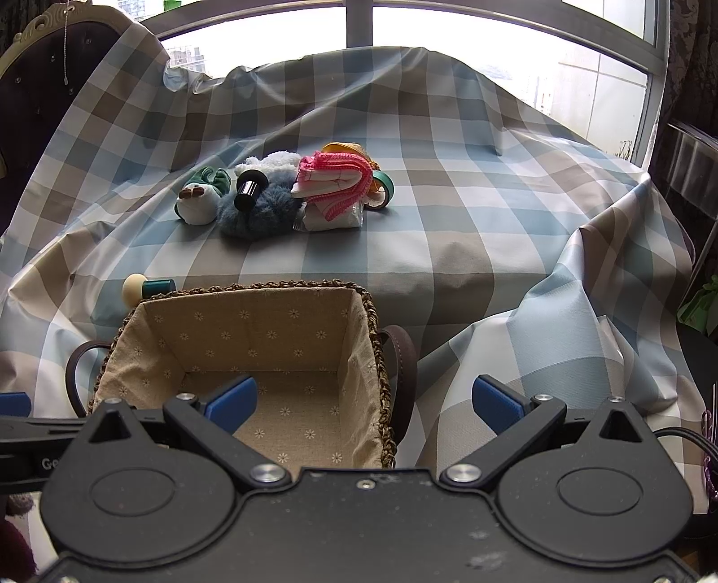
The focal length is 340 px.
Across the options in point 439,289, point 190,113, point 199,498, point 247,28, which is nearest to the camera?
point 199,498

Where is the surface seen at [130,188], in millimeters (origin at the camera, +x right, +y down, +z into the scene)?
(-461, -211, 512)

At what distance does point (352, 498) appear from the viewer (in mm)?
54

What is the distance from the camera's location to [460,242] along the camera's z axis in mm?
341

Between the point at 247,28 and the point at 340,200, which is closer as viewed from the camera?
the point at 340,200

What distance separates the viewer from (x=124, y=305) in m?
0.291

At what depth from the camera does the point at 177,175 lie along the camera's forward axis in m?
0.555

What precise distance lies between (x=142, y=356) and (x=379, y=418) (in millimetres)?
227

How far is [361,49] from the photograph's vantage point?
0.571m

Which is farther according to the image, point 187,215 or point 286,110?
point 286,110

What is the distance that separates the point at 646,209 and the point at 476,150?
1.080 ft

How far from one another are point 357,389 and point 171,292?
19.2cm

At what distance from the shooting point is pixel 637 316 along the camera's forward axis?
1.083 ft

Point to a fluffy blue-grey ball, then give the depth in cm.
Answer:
[258,211], 32.7 cm

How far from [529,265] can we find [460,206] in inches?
4.93

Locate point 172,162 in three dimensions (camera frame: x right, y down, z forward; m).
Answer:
(-0.405, -0.279, 0.574)

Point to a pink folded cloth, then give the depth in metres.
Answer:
(339, 180), 0.319 metres

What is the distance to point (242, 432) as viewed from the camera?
0.271 metres

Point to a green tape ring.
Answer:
[387, 187]

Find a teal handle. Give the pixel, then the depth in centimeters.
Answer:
[146,287], 27.4 centimeters

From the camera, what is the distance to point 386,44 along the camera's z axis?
688mm
